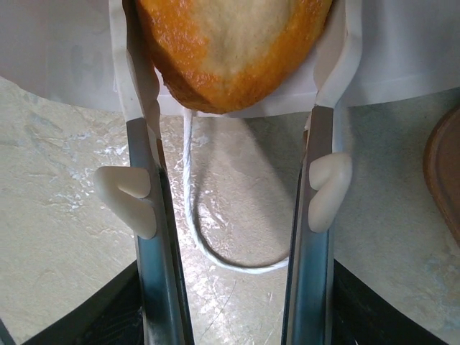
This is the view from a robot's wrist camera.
[request] In the wrist view, how should the gripper be shifted to sit in line with the orange-brown roll at (230,36) in centimeters?
[reply] left by 0cm, then up by 7cm
[request] By how much should the gripper move forward to bring its tips level with the orange-brown roll at (230,36) in centimeters?
[reply] around 4cm
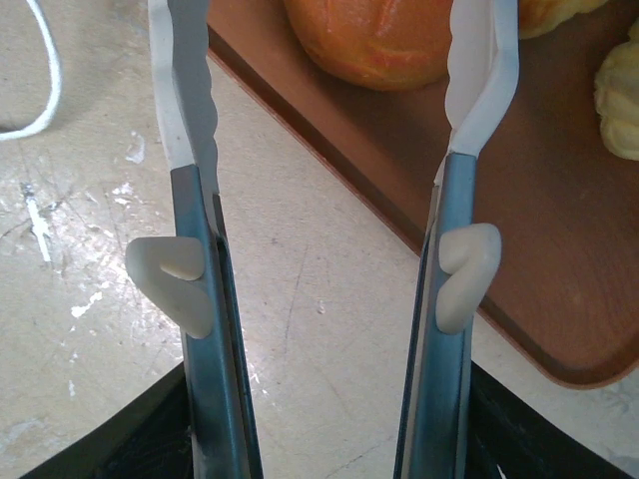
[request] In the wrist view, how should the gripper be shifted to sit in line with the orange roll at (379,40) in centimeters?
[reply] right by 2cm, then up by 7cm
[request] By how much should the gripper move forward to bring its tips level with the orange roll at (379,40) in centimeters?
[reply] around 9cm
